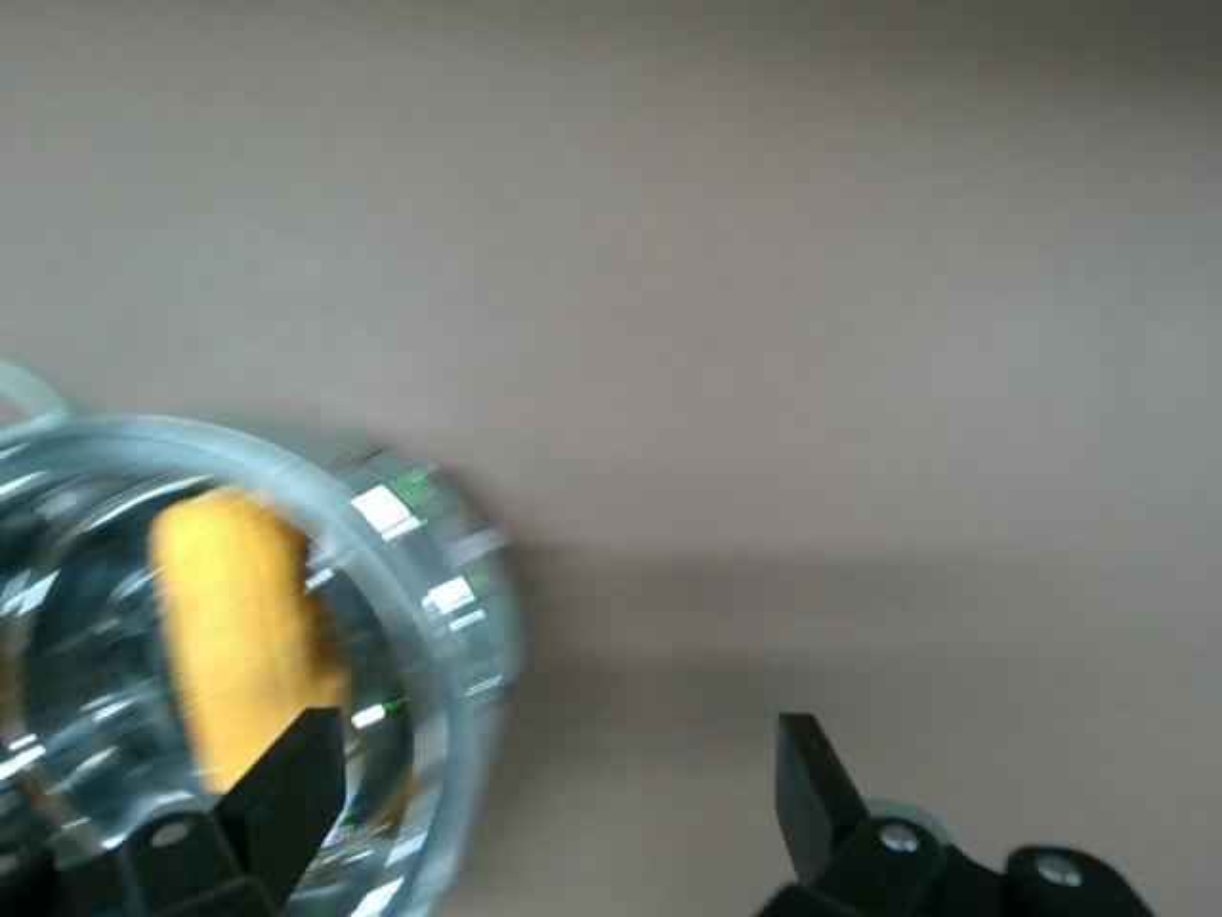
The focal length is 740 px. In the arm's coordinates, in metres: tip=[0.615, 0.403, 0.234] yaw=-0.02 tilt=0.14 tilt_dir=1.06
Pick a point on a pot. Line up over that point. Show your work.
Pot: at (430, 575)
Where the gripper would land: (564, 573)
Gap right in the image ≈ -0.049 m
Gap up in the image ≈ 0.020 m
Image right, in the arm's axes = (cos(yaw), sin(yaw)) = (cos(-0.02), sin(-0.02)) = (1.000, -0.020)
Image up, in the arm's axes = (-sin(yaw), cos(yaw)) = (0.020, 1.000)
Move = gap right × image right + gap up × image up = -0.049 × (1.000, -0.020) + 0.020 × (0.020, 1.000) = (-0.049, 0.021) m
Target = tip + move = (0.615, 0.403) + (-0.049, 0.021) = (0.566, 0.424) m
Length of the move = √((-0.049)² + 0.021²) = 0.053 m
Lined up already (within 0.02 m)? 0.053 ≥ 0.02, so no
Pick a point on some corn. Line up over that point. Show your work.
Corn: at (239, 633)
Where the gripper would land: (564, 573)
Gap right in the image ≈ -0.134 m
Gap up in the image ≈ -0.008 m
Image right, in the arm's axes = (cos(yaw), sin(yaw)) = (cos(-0.02), sin(-0.02)) = (1.000, -0.020)
Image up, in the arm's axes = (-sin(yaw), cos(yaw)) = (0.020, 1.000)
Move = gap right × image right + gap up × image up = -0.134 × (1.000, -0.020) + (-0.008) × (0.020, 1.000) = (-0.134, -0.005) m
Target = tip + move = (0.615, 0.403) + (-0.134, -0.005) = (0.481, 0.398) m
Length of the move = √((-0.134)² + (-0.005)²) = 0.134 m
Lined up already (within 0.02 m)? 0.134 ≥ 0.02, so no
